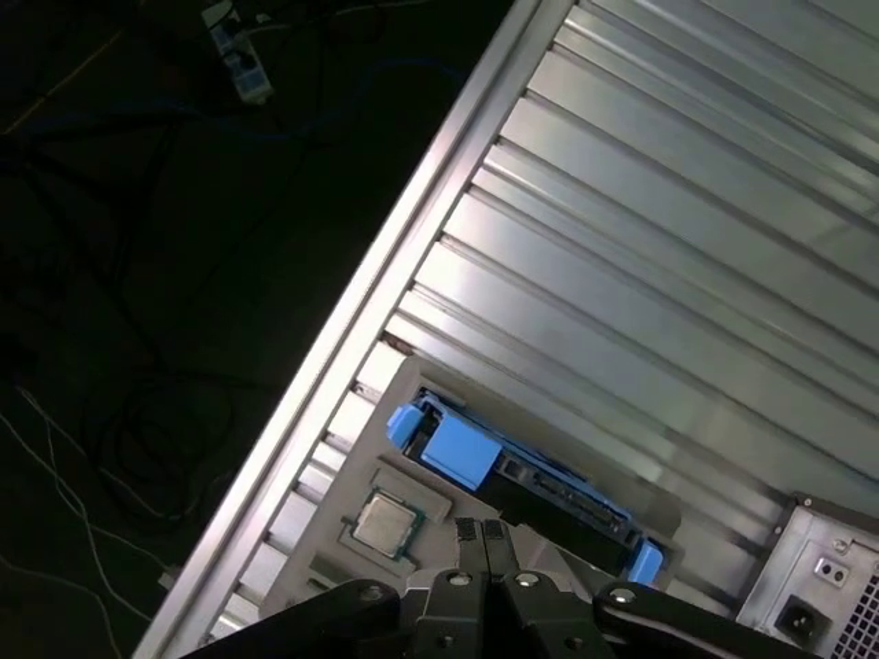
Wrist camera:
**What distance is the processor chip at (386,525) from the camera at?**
35.2 cm

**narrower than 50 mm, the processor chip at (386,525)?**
Yes

